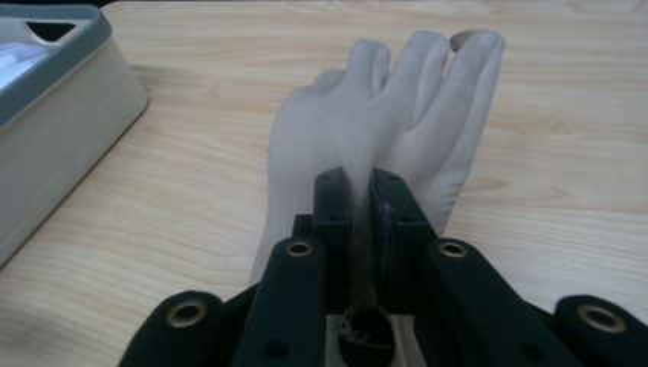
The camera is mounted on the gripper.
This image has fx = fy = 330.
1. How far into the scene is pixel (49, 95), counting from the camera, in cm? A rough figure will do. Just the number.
24
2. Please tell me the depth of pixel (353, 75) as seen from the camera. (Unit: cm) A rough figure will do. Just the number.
16
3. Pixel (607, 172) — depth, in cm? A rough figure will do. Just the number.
21
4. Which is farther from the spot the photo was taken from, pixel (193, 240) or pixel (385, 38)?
pixel (385, 38)
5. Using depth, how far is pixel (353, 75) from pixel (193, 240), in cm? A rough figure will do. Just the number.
16
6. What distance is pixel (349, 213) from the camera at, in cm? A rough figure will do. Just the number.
8
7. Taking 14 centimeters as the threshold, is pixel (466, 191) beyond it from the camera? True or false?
True
